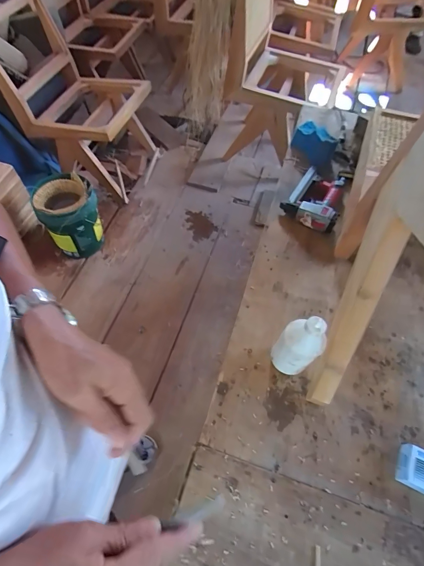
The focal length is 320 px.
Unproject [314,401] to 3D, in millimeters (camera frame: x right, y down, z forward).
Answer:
(194, 231, 620)

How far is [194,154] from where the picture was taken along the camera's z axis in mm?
2341

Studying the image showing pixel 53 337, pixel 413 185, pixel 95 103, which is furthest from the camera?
pixel 95 103

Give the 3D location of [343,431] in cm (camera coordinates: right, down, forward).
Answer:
(24.3, 28.0, 60.0)

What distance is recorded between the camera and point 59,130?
1.714 m

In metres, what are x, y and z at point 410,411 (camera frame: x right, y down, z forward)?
(0.381, 0.253, 0.640)

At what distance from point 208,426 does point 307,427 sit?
7.35 inches

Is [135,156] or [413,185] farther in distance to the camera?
[135,156]

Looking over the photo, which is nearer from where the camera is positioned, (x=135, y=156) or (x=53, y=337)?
(x=53, y=337)

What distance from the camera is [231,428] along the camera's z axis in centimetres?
58.2

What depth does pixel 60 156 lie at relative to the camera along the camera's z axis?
6.425ft

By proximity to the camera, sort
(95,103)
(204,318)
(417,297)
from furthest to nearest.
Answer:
(95,103) > (204,318) > (417,297)

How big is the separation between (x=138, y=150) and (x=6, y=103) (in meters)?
0.827

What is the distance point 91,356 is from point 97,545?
0.148m

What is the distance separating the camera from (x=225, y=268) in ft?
5.680

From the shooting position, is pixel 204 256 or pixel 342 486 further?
pixel 204 256

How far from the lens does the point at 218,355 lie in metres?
1.459

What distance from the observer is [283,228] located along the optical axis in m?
0.878

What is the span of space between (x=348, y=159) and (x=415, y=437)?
2.631ft

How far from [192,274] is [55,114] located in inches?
45.92

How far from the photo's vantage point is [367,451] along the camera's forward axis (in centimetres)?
58.9

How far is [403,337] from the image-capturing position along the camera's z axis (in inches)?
28.62

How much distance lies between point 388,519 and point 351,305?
1.186 ft
